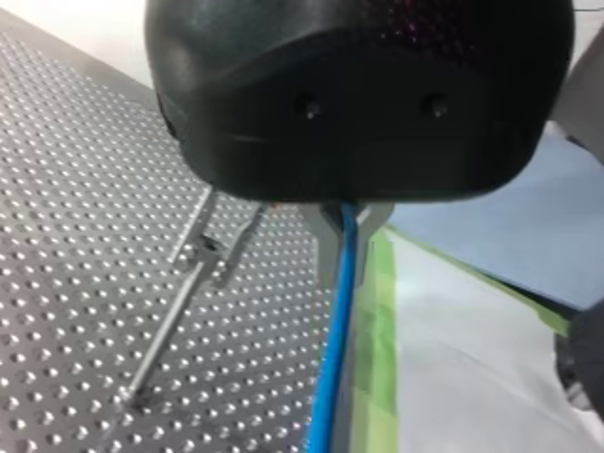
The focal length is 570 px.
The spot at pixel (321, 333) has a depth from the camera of 50.1 cm.
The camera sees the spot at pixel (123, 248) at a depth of 45.9 cm.
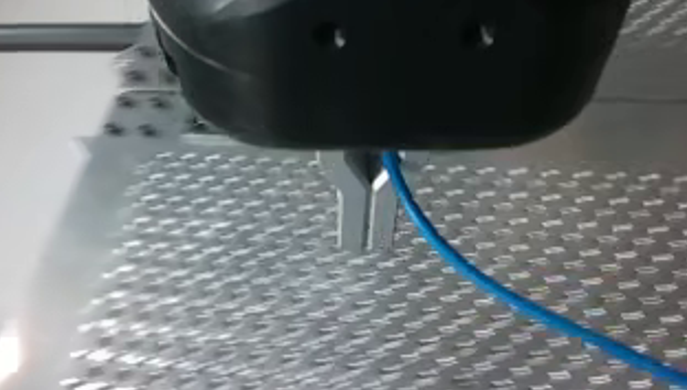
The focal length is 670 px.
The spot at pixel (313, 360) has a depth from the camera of 39.3 cm.
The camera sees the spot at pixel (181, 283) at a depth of 43.7 cm.
